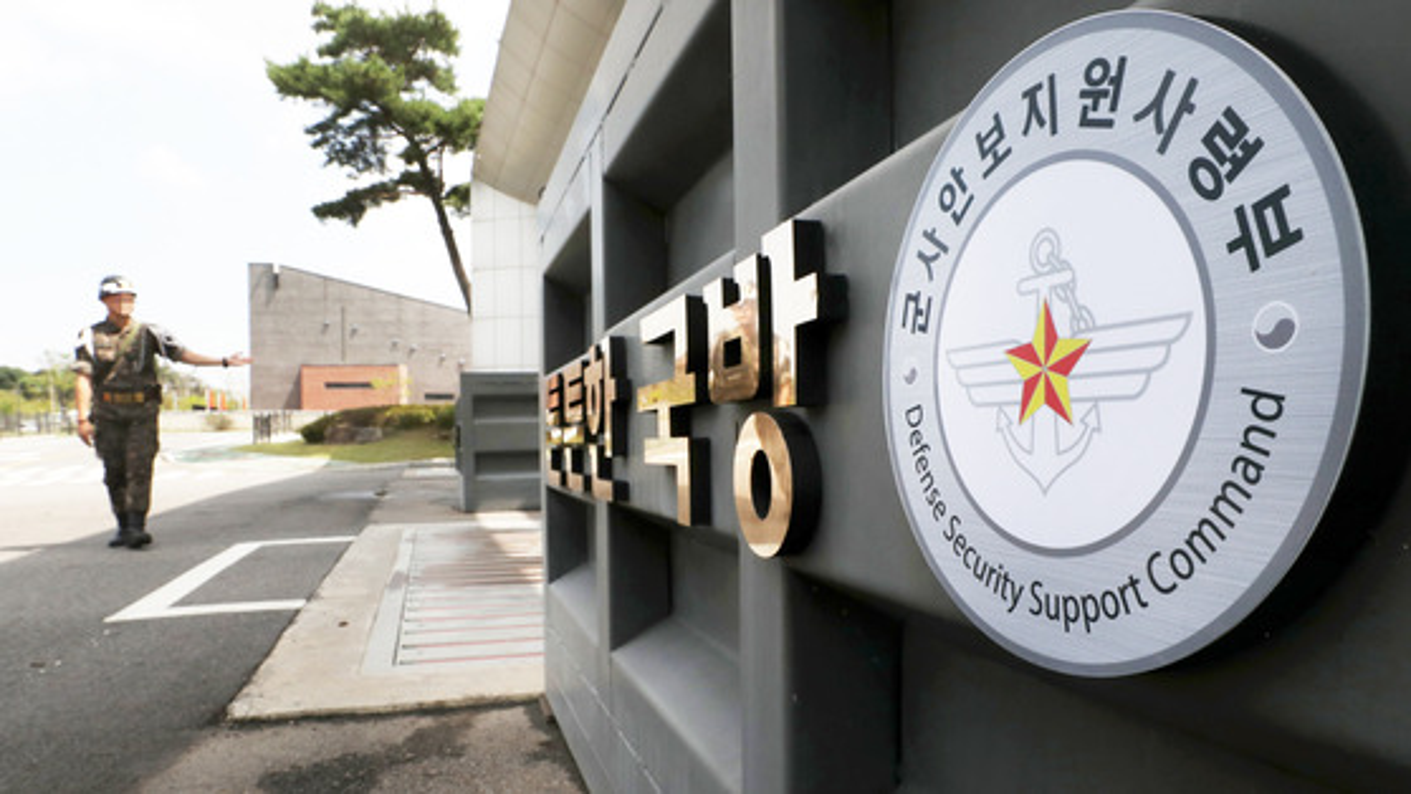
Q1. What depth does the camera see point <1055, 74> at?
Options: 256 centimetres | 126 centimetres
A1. 126 centimetres

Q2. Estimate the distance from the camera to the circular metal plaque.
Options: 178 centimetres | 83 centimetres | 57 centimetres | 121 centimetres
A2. 121 centimetres

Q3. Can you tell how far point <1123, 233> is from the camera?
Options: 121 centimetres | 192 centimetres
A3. 121 centimetres

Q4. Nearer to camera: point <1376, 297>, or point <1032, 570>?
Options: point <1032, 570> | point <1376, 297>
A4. point <1376, 297>

